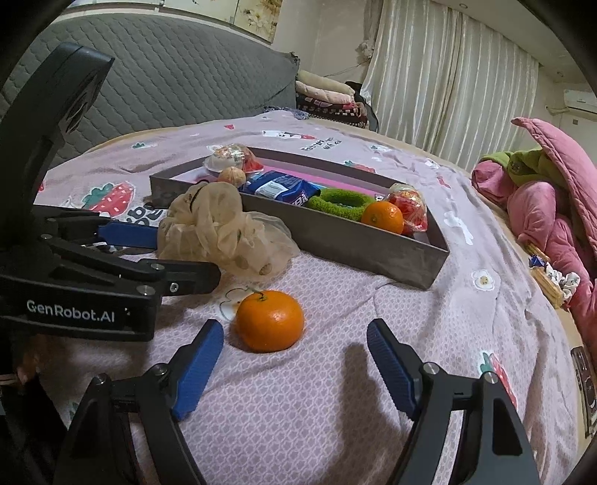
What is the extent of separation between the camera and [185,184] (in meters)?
0.192

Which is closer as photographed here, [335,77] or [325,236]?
[325,236]

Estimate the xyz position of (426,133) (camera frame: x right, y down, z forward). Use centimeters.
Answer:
(152.1, -149.4, 206.5)

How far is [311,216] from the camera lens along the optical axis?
173 millimetres

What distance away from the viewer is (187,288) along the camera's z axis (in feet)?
0.362

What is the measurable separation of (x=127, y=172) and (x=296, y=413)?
442 millimetres

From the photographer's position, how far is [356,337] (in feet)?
0.427

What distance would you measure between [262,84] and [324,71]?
160.0 cm

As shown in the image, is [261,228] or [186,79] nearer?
[261,228]

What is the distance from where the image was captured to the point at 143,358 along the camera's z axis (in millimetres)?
95

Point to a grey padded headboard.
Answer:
(168, 82)

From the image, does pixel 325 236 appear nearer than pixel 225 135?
Yes

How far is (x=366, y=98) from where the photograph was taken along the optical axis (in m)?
2.061

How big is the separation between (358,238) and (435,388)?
0.127 meters

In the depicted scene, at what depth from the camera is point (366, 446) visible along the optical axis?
0.252ft

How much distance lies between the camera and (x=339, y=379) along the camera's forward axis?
0.107 m

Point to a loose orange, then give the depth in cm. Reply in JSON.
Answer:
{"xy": [269, 321], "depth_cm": 11.2}

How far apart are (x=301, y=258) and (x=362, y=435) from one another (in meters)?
0.132

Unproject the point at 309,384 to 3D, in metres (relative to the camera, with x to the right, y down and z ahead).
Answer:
(0.006, 0.062, 0.103)
